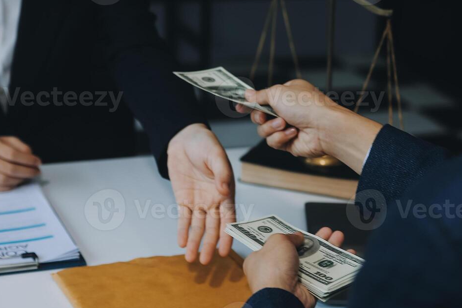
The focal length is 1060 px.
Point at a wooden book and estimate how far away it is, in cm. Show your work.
Position in the image: (296, 173)
Edge pixels: (240, 160), (355, 186)
Apparent size = sqrt((355 - 240)^2 + (186 - 160)^2) = 118 px
Actual size ≈ 16.9 cm
Distance from the camera = focal length * actual size / apparent size = 1060 * 16.9 / 118 = 151.8 cm
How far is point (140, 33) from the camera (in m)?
1.656
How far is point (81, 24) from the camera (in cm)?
166.9
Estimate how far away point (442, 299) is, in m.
0.831
